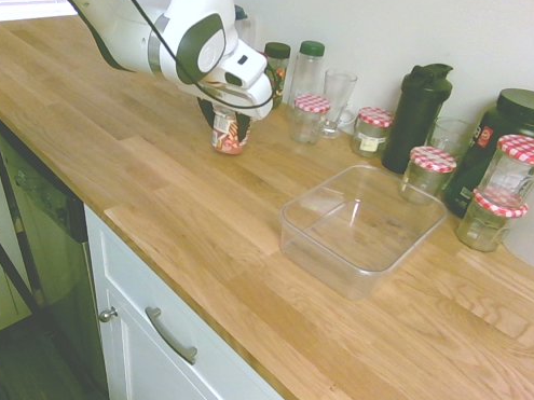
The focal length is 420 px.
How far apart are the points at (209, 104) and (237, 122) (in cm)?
6.9
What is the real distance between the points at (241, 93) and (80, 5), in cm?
29.1
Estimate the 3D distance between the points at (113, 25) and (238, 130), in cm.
31.8
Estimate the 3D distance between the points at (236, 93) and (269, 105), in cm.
6.0
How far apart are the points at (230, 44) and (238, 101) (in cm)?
10.7
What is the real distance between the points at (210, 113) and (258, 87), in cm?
16.6
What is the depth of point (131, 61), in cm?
60.8
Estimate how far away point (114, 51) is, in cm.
60.6
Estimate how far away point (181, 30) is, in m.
0.56
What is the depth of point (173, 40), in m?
0.56
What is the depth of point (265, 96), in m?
0.72
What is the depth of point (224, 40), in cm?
61.4
